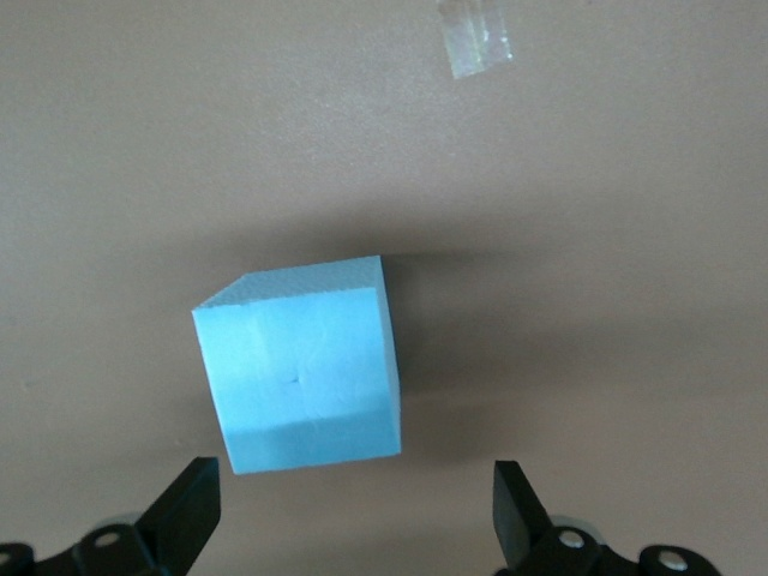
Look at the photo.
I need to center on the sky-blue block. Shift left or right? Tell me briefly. I'm going with left.
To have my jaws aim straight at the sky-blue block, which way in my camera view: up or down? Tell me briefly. Should be up.
